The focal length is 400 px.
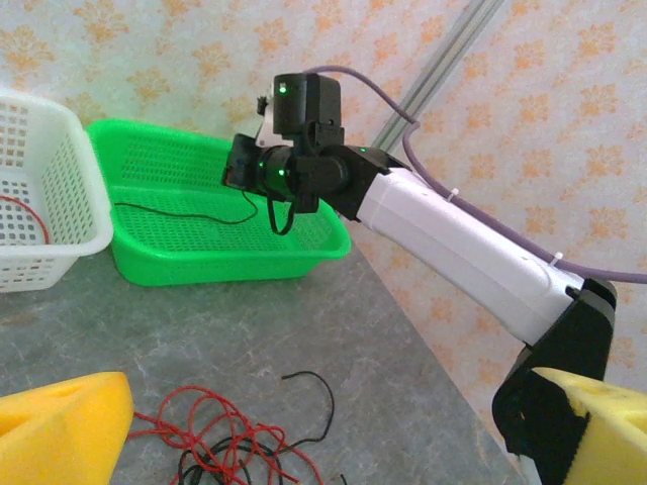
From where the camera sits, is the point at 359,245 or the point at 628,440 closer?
the point at 628,440

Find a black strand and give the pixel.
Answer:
(212, 218)

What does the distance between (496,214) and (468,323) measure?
20.9 cm

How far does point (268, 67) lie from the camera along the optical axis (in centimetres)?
61.9

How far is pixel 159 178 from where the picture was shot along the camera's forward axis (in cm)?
63.6

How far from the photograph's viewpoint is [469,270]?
31.7 centimetres

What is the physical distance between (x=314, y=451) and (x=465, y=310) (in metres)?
0.42

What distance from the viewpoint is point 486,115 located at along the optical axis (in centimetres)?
72.1

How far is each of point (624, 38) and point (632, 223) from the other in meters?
0.27

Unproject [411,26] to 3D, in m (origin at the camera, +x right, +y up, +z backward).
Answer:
(0.163, 0.379, -0.689)

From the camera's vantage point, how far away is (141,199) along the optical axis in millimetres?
606

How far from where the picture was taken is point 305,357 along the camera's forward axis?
22.05 inches

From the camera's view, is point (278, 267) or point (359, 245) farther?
point (359, 245)

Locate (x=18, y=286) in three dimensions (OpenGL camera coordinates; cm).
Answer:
(-30.3, -4.3, -39.8)

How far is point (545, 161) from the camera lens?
651mm

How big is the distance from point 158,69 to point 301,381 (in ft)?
1.53

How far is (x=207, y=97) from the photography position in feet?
1.99

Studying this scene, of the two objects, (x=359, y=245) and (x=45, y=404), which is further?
(x=359, y=245)
